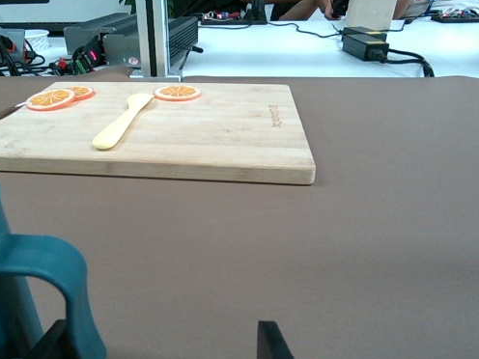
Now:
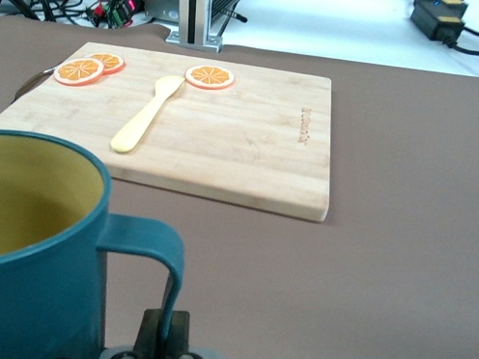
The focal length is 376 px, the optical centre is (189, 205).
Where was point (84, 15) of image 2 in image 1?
[48, 70]
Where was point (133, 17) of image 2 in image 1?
[95, 68]
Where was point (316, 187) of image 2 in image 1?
[299, 154]
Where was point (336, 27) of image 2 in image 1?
[281, 59]
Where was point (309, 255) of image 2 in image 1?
[307, 209]
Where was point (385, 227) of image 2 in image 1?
[372, 181]
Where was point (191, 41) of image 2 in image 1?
[154, 75]
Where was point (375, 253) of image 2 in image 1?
[369, 200]
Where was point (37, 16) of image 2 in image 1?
[2, 74]
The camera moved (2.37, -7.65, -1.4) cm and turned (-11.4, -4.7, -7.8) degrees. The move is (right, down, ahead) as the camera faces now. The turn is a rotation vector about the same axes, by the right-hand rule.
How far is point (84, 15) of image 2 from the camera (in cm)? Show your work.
Same point in image 1: (48, 70)
Lens distortion: small
Without the rotation = (48, 70) rotated by (11.4, 4.7, 7.8) degrees = (96, -35)
Shift in y = -35 - 15 = -50 px
Pixels from centre = -35 - 205 = -240 px
Depth = (focal length * move down - pixels from centre * move ahead) / shift = (376 * (-7.65) - (-240) * (-1.4)) / (-50) = (-2876.4 - 336) / (-50) = -3212.4 / (-50) = 64.2 cm
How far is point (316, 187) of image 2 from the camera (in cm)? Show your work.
Same point in image 1: (299, 154)
Lens distortion: small
Without the rotation = (299, 154) rotated by (11.4, 4.7, 7.8) degrees = (351, 91)
Shift in y = 91 - 187 = -96 px
Pixels from centre = 91 - 205 = -114 px
Depth = (focal length * move down - pixels from centre * move ahead) / shift = (376 * (-7.65) - (-114) * (-1.4)) / (-96) = (-2876.4 - 159.6) / (-96) = -3036 / (-96) = 31.6 cm
